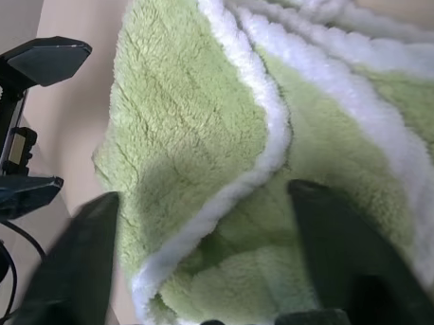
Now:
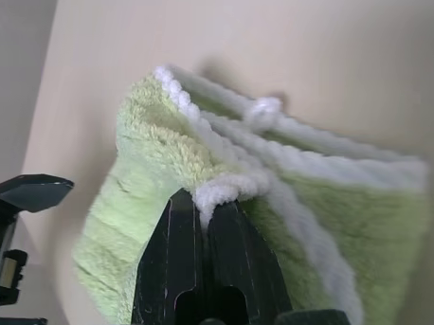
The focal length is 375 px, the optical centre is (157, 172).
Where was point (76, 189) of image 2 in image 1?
[86, 87]
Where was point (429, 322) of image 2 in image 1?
out of view
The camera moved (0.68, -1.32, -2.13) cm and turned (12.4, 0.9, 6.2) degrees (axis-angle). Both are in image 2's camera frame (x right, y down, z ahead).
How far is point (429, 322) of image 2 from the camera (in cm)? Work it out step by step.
Same point in image 1: out of view, so can't triangulate
Depth by eye ≈ 12.0 cm
